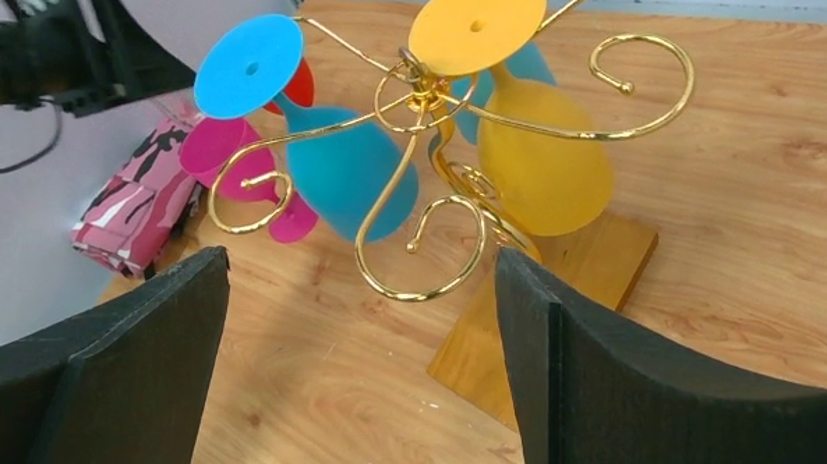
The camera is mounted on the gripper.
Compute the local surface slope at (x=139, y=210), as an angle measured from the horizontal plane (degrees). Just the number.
14
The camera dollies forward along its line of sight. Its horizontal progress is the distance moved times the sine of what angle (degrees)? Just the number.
37
